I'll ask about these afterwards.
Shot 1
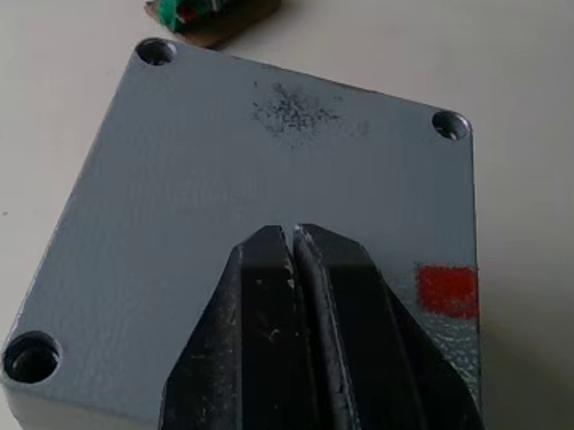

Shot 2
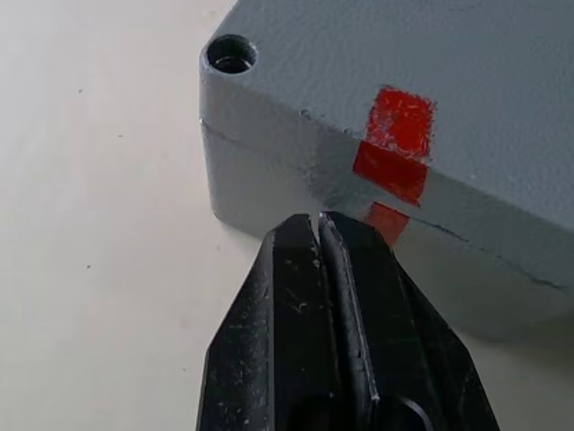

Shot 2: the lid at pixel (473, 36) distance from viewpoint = 9.1 centimeters
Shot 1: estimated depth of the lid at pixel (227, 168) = 11.9 centimeters
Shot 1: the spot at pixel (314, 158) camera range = 12.4 centimeters
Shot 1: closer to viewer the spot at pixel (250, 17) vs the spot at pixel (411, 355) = The spot at pixel (411, 355)
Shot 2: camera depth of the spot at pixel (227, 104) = 8.7 centimeters
